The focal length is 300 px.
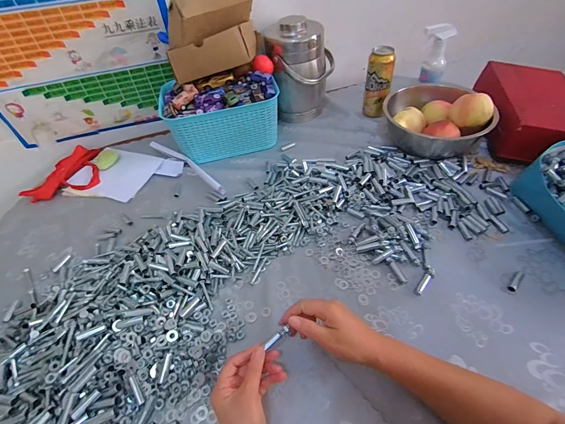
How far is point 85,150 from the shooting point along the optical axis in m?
0.819

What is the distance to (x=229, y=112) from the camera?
68.3 cm

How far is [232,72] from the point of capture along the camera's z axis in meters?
0.731

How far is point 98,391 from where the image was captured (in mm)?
415

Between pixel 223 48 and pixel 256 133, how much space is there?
193 millimetres

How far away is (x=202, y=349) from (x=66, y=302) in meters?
0.245

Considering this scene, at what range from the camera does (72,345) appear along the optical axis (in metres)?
0.444

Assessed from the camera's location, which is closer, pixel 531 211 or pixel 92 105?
pixel 531 211

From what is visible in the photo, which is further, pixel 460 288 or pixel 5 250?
pixel 5 250

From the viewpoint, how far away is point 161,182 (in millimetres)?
728

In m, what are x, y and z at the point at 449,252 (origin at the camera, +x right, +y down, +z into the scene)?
(0.299, 0.072, 0.539)

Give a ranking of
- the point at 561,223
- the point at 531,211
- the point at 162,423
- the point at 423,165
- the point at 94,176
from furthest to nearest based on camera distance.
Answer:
1. the point at 94,176
2. the point at 423,165
3. the point at 531,211
4. the point at 561,223
5. the point at 162,423

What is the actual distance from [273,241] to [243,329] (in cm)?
16.6

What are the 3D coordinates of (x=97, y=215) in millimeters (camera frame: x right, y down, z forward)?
(-415, 9, 675)

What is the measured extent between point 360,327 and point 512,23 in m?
1.192

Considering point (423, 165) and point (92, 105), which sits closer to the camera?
point (423, 165)

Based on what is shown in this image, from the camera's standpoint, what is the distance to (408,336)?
1.474ft

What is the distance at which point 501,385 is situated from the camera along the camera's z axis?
351 millimetres

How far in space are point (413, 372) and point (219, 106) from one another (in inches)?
24.38

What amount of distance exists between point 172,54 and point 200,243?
41.8cm

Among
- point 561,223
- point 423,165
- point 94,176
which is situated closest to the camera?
point 561,223

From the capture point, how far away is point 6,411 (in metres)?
0.405

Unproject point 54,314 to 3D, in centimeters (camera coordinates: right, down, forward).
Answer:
(-36.6, 16.4, 48.4)
